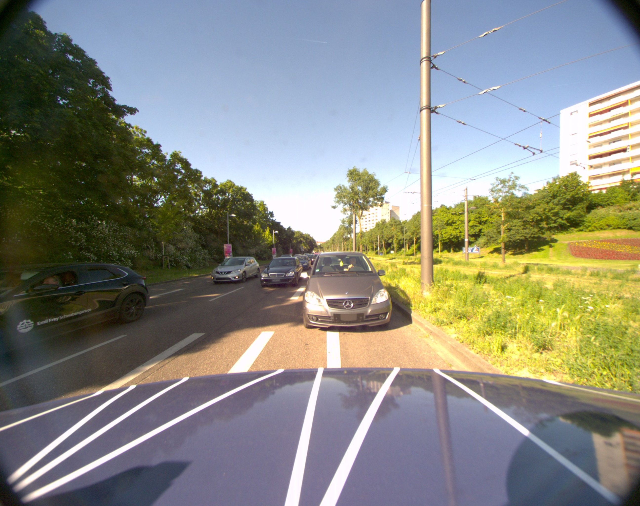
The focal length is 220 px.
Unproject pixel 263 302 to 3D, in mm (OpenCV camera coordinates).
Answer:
(-2055, 1657, 7938)

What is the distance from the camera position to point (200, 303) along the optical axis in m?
8.26

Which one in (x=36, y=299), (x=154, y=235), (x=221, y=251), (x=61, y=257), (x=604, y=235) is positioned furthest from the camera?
(x=604, y=235)

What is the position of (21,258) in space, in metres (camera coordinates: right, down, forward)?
(-15.80, 0.15, 11.85)

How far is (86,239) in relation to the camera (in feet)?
46.5

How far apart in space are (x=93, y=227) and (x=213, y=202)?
12987mm

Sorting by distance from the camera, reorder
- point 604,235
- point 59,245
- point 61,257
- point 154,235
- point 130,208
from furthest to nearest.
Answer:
point 604,235, point 154,235, point 130,208, point 59,245, point 61,257

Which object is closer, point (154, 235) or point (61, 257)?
point (61, 257)

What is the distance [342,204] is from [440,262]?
11.6 meters

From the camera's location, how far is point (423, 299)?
6168 millimetres

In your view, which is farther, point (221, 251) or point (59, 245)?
point (221, 251)

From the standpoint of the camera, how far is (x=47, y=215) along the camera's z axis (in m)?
13.3

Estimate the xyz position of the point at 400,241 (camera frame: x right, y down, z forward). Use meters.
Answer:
(27.72, -4.77, 78.27)

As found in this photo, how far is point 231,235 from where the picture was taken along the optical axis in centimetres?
3016

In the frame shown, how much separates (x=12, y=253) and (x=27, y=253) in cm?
47

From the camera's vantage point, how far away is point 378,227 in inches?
2296

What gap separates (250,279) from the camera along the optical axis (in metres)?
15.3

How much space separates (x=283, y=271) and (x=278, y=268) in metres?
1.98

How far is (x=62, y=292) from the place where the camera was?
4379 mm

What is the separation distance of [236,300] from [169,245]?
1745 cm

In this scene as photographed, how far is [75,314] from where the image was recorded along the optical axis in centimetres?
436

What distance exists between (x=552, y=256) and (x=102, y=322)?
148 ft

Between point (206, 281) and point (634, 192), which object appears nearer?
point (206, 281)
